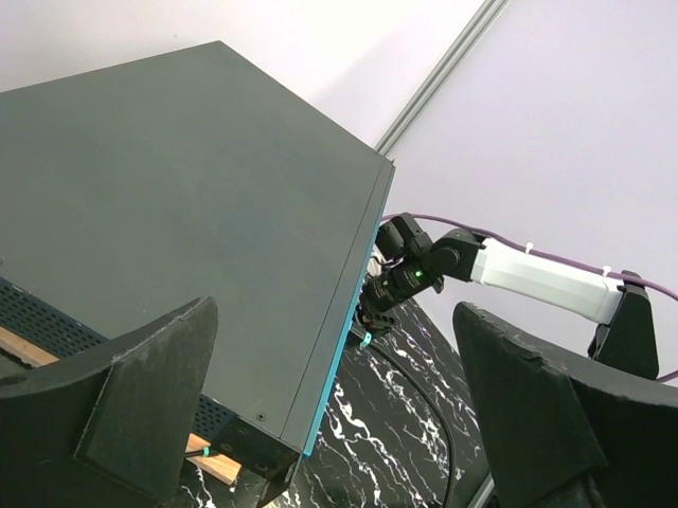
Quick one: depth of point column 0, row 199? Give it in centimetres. 22.4 centimetres
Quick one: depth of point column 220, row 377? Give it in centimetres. 22.7 centimetres
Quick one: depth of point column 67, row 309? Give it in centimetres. 20.6 centimetres
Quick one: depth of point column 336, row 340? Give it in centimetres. 29.5 centimetres
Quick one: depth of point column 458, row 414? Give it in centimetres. 81.9 centimetres
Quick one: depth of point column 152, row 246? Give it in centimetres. 26.0 centimetres
